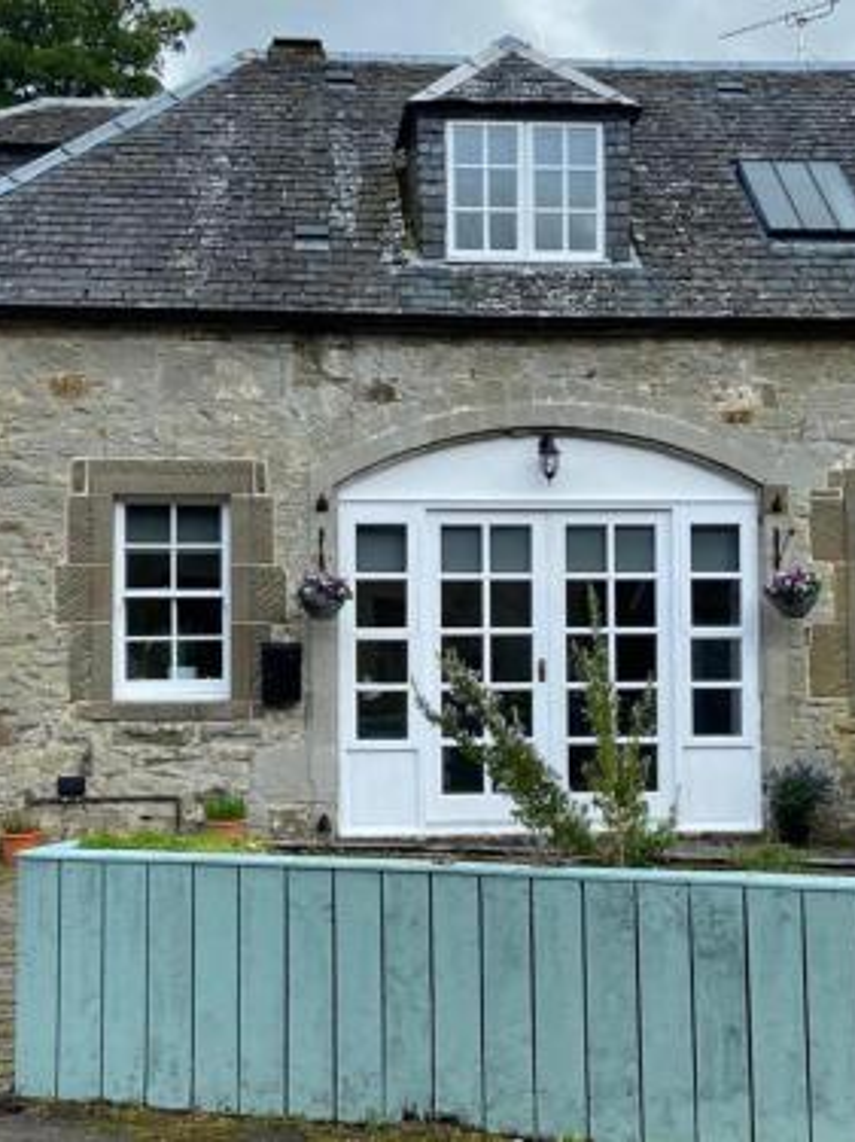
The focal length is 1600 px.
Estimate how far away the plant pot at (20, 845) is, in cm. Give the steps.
Edges: (2, 859), (41, 831)
Real size ≈ 33.4 cm
Apparent size = √((41 − 2)² + (859 − 831)²) = 48 px
Distance from the camera = focal length × real size / apparent size = 1600 × 33.4 / 48 = 1113.3 cm
